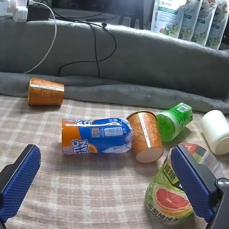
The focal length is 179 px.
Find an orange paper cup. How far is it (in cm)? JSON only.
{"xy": [145, 136], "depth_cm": 29.7}
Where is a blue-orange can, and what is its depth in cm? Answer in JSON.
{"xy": [94, 136], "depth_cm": 28.3}
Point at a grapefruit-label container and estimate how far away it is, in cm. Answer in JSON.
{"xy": [170, 194], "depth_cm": 18.2}
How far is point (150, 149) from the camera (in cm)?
28.4
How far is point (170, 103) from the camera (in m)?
0.49
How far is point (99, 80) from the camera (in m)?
0.48
